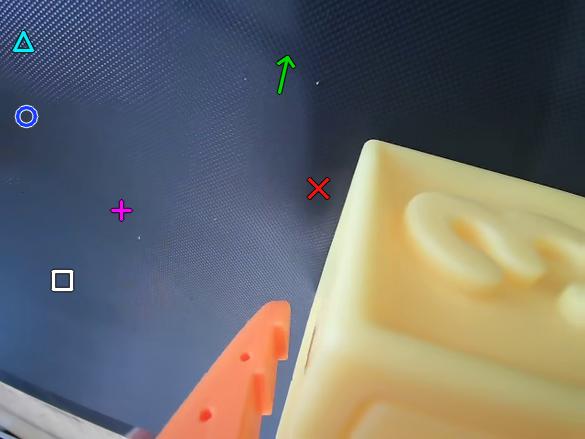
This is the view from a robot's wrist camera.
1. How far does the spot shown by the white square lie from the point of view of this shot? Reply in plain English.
The distance between the camera and the spot shown by the white square comes out to 9.2 inches.
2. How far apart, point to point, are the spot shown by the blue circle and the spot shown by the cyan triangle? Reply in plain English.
The spot shown by the blue circle and the spot shown by the cyan triangle are 1.5 inches apart.
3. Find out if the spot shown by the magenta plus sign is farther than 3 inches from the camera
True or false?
true
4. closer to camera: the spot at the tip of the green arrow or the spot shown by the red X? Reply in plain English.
Between the spot at the tip of the green arrow and the spot shown by the red X, the one more in the foreground is the spot at the tip of the green arrow.
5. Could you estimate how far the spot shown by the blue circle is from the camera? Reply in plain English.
The z-distance from the camera to the spot shown by the blue circle is 6.6 inches.
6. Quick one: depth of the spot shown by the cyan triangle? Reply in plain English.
The estimated depth of the spot shown by the cyan triangle from the camera is 5.8 inches.
